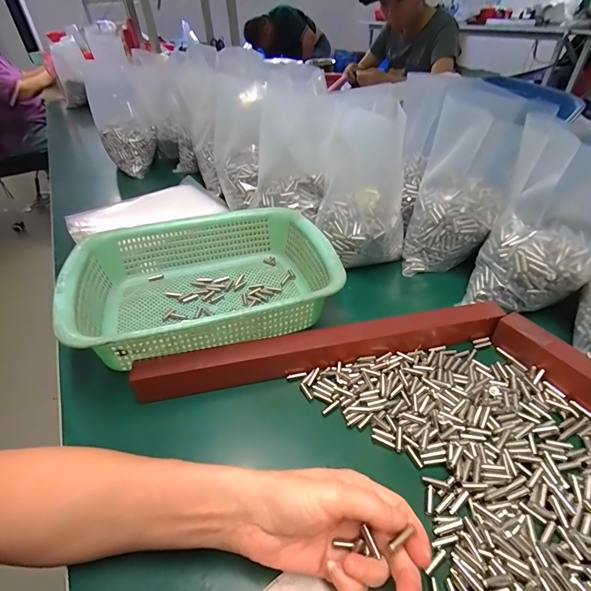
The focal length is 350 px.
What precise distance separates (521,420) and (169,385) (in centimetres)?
33.5

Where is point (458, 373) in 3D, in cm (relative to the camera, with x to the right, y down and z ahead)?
(17.2, 8.2, 37.1)

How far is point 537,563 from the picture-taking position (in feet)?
0.778

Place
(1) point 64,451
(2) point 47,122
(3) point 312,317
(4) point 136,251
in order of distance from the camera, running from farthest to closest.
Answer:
(2) point 47,122, (4) point 136,251, (3) point 312,317, (1) point 64,451

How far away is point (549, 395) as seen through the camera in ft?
1.133

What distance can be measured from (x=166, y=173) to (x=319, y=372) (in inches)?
27.46

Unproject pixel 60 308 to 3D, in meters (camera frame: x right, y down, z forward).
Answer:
(-0.223, 0.012, 0.334)

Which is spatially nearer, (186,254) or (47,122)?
(186,254)

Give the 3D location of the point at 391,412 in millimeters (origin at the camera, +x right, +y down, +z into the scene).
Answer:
(91, 111, 335)

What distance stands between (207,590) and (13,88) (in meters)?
2.033

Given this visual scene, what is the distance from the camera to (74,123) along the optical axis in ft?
4.659

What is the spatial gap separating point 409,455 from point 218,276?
336 millimetres

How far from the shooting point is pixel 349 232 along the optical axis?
0.479 meters

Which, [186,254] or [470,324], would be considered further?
[186,254]

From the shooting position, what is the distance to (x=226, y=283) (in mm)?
497

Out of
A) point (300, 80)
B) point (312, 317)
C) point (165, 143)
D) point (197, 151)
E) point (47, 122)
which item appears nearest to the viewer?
point (312, 317)

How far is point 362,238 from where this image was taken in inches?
18.49

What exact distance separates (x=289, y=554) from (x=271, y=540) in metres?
0.016

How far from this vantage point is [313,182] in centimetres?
52.9

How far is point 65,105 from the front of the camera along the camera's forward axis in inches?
52.57

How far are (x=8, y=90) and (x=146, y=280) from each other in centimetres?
171.4

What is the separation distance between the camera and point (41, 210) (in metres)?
2.096

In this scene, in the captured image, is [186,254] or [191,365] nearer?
[191,365]
